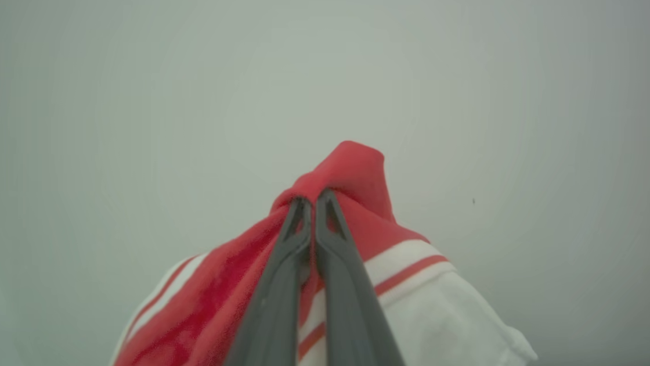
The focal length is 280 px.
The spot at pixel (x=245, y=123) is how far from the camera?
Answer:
That's 46 cm.
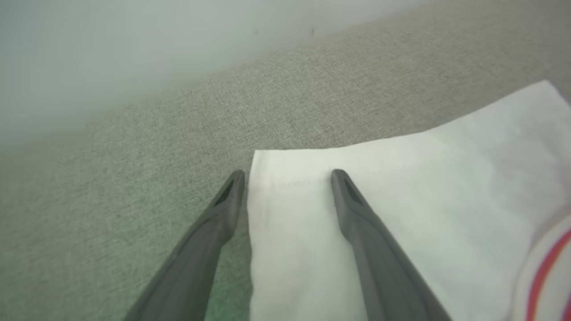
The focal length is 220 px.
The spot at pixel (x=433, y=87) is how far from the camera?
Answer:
That's 14 cm.
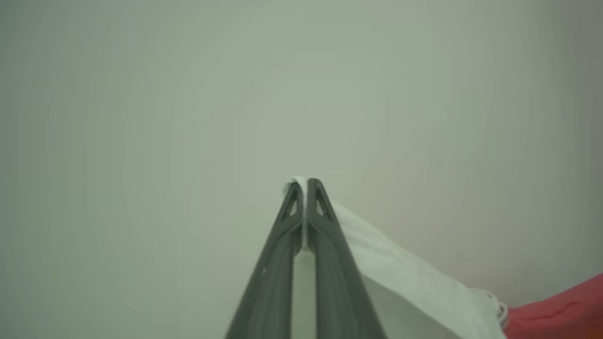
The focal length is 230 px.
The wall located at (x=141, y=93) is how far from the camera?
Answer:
That's 30 cm.
